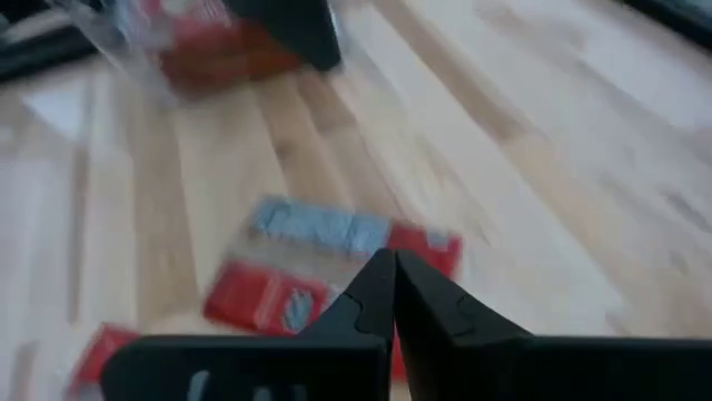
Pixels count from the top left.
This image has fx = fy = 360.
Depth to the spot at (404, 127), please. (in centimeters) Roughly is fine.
Approximately 33 cm.
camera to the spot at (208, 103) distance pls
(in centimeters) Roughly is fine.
Approximately 38 cm.
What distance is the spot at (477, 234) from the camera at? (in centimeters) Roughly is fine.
Approximately 26 cm.
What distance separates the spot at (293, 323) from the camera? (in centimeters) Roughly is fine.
Approximately 24 cm.
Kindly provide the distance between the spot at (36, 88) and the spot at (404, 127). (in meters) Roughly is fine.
Approximately 0.46 m.
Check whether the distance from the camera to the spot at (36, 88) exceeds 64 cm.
No.
